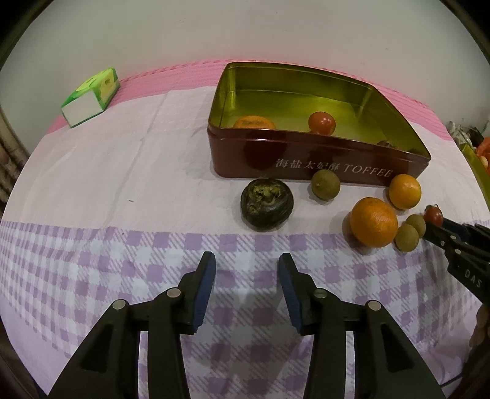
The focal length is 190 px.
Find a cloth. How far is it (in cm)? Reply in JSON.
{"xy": [118, 204], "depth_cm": 14.8}
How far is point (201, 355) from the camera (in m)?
0.092
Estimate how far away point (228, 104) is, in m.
0.225
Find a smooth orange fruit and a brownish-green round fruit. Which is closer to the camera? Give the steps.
Smooth orange fruit: pixel (373, 220), depth ~ 10.8 cm
Brownish-green round fruit: pixel (325, 183), depth ~ 13.6 cm
Depths: 10.8 < 13.6
Answer: smooth orange fruit
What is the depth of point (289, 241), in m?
0.133
